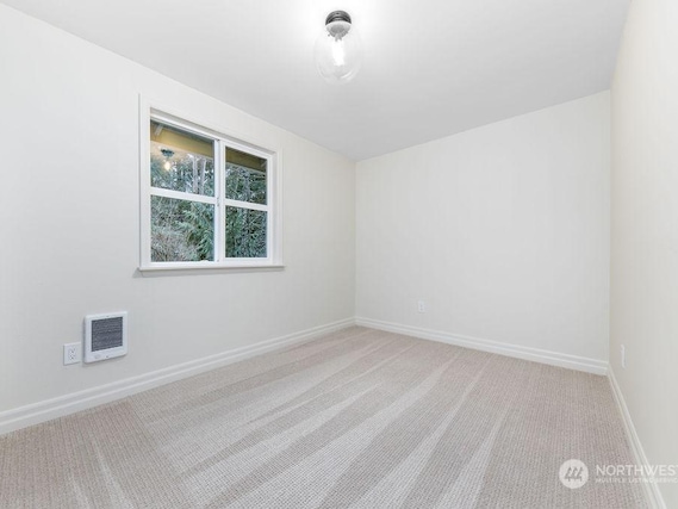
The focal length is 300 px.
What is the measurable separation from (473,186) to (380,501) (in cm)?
279

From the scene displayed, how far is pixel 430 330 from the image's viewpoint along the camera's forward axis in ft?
10.9

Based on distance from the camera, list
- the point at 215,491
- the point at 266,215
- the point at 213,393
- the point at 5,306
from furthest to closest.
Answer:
the point at 266,215, the point at 213,393, the point at 5,306, the point at 215,491

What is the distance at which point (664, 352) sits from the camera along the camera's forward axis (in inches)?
44.3

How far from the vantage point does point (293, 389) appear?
2058 millimetres

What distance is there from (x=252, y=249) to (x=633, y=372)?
8.98 ft

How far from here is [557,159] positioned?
2.64 m

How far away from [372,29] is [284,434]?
2314 millimetres

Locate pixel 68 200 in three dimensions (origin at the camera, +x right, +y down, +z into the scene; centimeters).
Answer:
(-161, -32, 168)

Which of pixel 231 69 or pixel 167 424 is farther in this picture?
pixel 231 69

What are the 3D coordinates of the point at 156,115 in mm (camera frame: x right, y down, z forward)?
(-1338, -1019, 2101)

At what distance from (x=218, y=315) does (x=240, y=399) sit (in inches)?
30.9

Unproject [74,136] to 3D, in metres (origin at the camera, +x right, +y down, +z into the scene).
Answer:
(-1.59, -0.71, 1.70)

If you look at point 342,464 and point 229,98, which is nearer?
point 342,464

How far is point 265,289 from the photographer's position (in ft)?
9.25

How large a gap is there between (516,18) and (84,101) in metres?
2.56

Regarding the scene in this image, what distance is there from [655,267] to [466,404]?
1209 millimetres

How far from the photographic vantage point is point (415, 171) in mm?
3467

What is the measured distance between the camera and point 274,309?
2915 mm

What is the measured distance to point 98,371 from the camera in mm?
1785

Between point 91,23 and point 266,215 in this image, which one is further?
point 266,215

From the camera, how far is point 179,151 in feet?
7.54

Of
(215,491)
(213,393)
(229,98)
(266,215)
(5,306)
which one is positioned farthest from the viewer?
(266,215)
